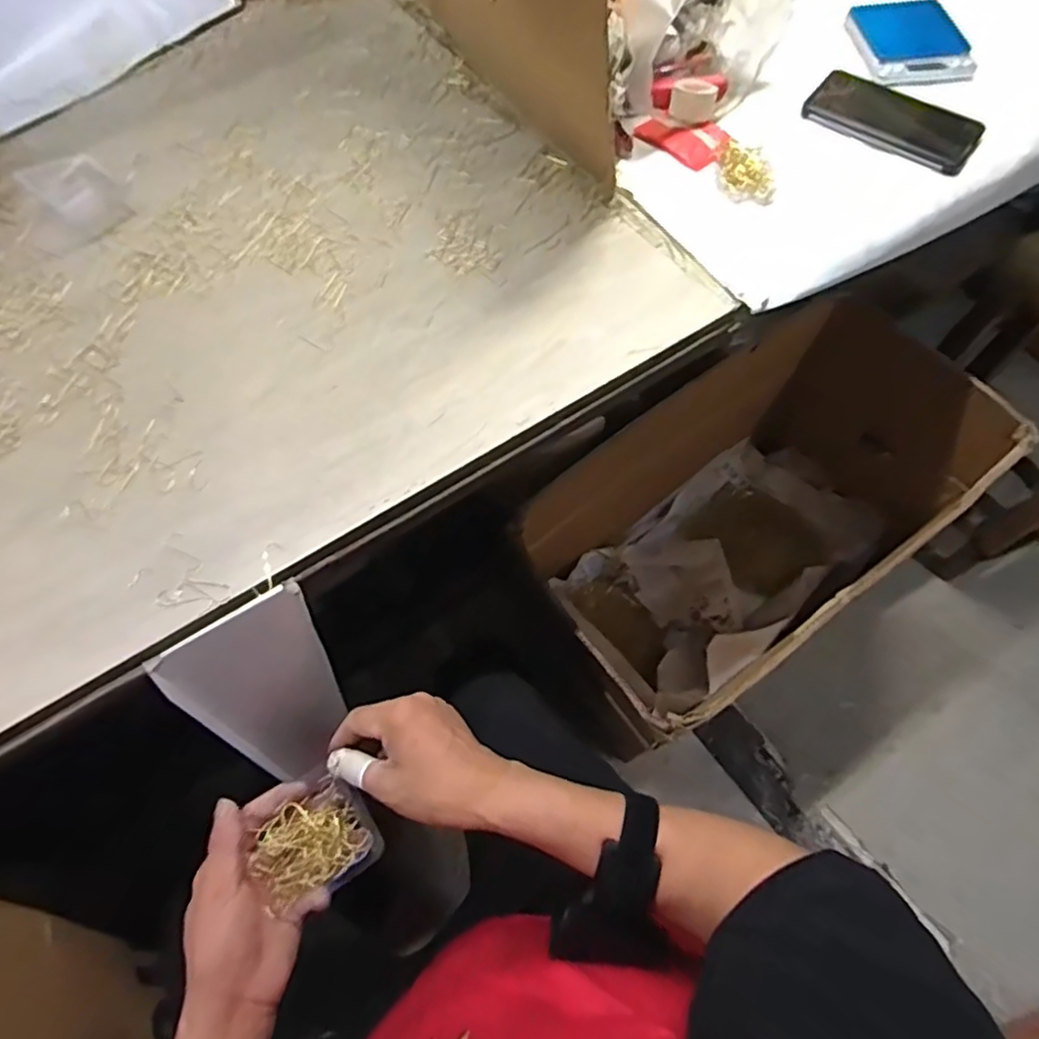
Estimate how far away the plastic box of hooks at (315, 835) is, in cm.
42.9
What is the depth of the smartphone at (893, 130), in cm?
64.3
